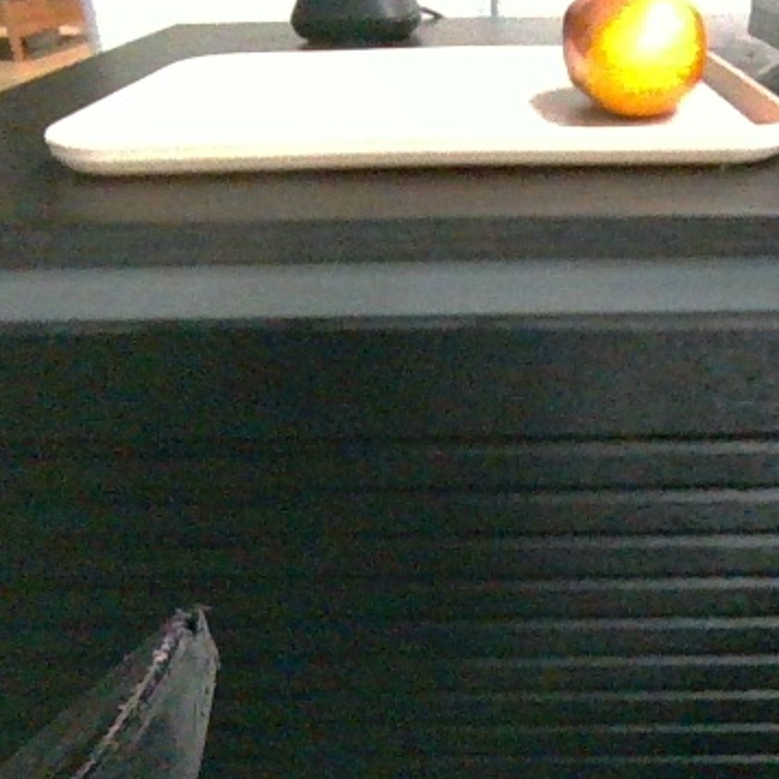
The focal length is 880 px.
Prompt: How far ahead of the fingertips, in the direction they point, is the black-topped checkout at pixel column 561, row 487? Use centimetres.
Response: Roughly 20.6 centimetres

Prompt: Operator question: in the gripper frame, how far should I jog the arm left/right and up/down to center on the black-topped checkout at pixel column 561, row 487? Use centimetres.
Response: 2.4 centimetres to the right, 12.4 centimetres down

